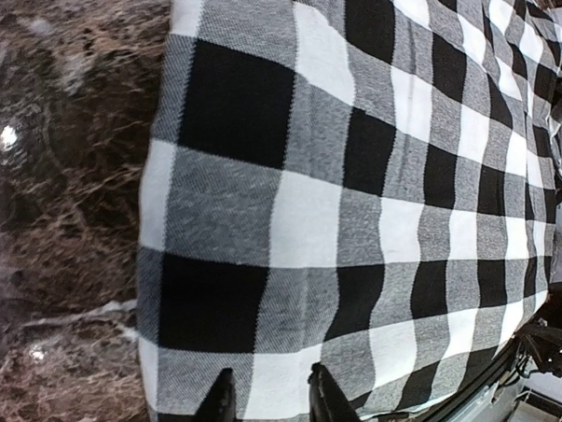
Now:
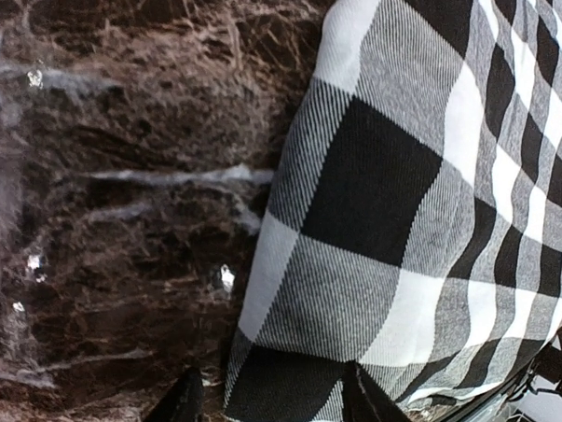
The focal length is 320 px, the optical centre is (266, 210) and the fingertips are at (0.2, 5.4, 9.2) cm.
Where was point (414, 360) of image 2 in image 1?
[303, 411]
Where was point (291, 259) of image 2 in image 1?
[158, 359]
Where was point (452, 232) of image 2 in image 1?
[308, 313]
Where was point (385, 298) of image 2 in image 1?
[243, 377]
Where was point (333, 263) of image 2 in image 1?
[189, 361]
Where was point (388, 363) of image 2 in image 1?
[274, 414]
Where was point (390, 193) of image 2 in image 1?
[229, 302]
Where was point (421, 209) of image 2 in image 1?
[263, 306]
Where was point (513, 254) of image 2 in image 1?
[437, 283]
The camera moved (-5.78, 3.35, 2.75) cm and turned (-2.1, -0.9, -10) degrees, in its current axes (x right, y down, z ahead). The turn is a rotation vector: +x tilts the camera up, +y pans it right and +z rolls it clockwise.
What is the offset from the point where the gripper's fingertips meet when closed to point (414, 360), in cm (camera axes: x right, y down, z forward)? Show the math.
Match in image 1: (303, 411)
Lens distortion: too large to triangulate
Depth ≈ 11.8 cm
Right of the camera ≈ 6.4 cm
Down from the camera ≈ 6.5 cm
From the fingertips = (right, down, depth) - fingertips = (6.4, 6.5, 11.8) - (0.2, 5.4, 9.2) = (6.2, 1.1, 2.6) cm
If I closed now, would that point be between the fingertips? no
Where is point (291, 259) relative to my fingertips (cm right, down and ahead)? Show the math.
Match in image 1: (158, 359)
Lens distortion: too large to triangulate
Depth ≈ 8.9 cm
Right of the camera = (x - centre x) × depth / focal length = (291 - 266) × 8.9 / 320 = 0.7 cm
Down from the camera = (y - centre y) × depth / focal length = (259 - 210) × 8.9 / 320 = 1.4 cm
From the fingertips = (right, down, depth) - fingertips = (0.7, 1.4, 8.9) - (0.2, 5.4, 9.2) = (0.5, -4.0, -0.3) cm
If I closed now, would that point be between the fingertips? no
